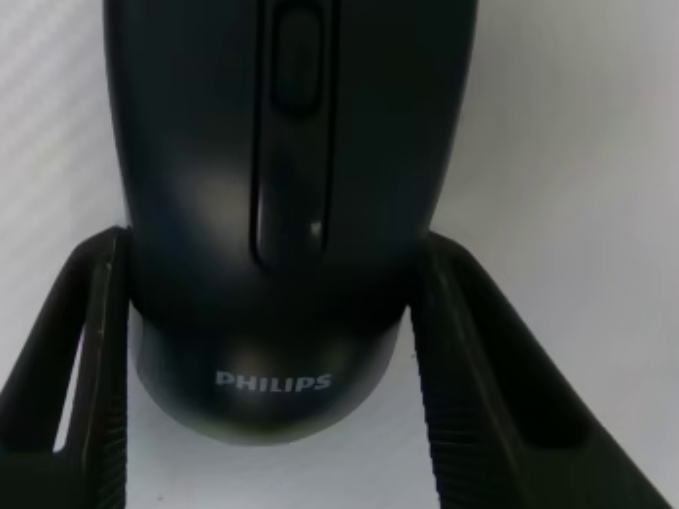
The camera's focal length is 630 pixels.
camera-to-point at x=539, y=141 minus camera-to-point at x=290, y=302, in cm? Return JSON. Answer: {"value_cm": 3.8}
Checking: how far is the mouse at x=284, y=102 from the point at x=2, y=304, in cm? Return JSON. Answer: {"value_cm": 8.3}
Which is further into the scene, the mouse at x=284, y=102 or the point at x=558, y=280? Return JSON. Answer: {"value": "point at x=558, y=280"}
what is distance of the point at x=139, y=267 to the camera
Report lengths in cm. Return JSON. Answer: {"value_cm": 10.5}
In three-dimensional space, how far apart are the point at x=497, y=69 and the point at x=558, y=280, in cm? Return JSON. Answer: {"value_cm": 5.1}
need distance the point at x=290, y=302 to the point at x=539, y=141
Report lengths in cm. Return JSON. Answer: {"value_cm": 6.8}
